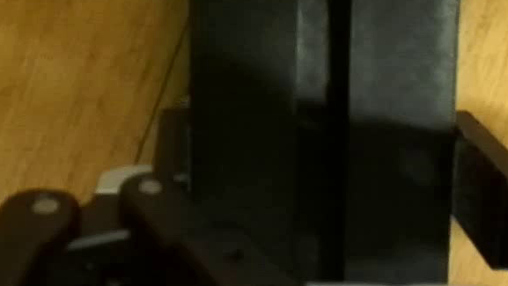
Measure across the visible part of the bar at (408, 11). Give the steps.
Real size ≈ 2.5 cm
Opposite edges: (351, 10), (459, 12)
Size in pixels = √((459 − 351)² + (12 − 10)²) = 108 px
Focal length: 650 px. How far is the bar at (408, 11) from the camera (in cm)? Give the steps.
Depth = focal length × real size / size in pixels = 650 × 2.5 / 108 = 15.0 cm
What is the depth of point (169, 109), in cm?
15.9
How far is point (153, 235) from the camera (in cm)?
10.7
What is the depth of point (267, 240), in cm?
15.7
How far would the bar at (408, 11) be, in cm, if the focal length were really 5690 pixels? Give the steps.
Depth = focal length × real size / size in pixels = 5690 × 2.5 / 108 = 131.7 cm
